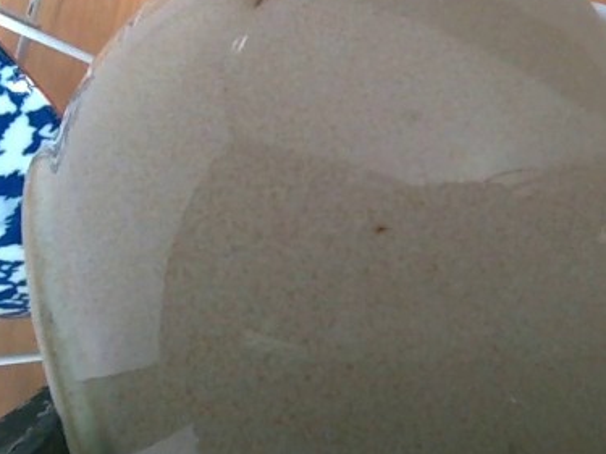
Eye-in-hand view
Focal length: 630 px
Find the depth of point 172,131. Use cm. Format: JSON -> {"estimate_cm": 6.7}
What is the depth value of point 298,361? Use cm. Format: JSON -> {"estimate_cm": 6.4}
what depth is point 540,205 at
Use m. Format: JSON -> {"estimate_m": 0.059}
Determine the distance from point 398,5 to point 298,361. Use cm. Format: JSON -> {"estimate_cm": 3.7}
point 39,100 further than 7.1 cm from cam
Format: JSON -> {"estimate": true}
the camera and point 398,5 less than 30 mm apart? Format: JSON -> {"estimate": false}
